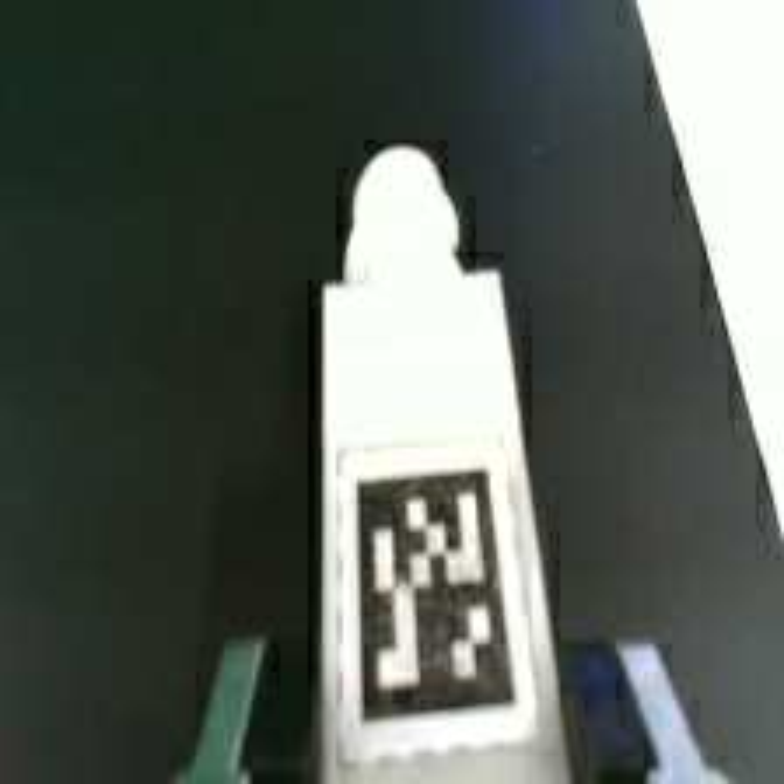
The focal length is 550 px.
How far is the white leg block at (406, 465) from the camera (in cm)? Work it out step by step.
Real size ~ 3.0 cm
Edges: (323, 465), (526, 465)
Apparent size = 526 - 323 = 203 px
Depth = focal length * real size / apparent size = 550 * 3.0 / 203 = 8.1 cm
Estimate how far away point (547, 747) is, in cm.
6.6
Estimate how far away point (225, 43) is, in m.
0.162
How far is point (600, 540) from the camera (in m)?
0.114
